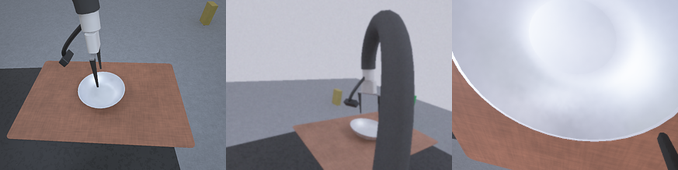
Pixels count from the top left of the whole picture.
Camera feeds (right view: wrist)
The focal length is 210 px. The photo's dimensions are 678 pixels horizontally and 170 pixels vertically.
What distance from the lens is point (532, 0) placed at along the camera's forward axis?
0.501ft

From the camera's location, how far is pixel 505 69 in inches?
7.61

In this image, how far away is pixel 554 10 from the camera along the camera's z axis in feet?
0.509

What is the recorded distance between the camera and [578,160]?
319 mm

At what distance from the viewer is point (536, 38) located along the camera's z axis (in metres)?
0.177

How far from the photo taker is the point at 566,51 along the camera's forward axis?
0.588 ft

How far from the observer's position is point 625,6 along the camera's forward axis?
14.0 centimetres

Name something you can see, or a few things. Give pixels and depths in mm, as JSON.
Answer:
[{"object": "bowl", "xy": [574, 28], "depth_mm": 162}]

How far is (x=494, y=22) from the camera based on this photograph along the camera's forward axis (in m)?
0.163
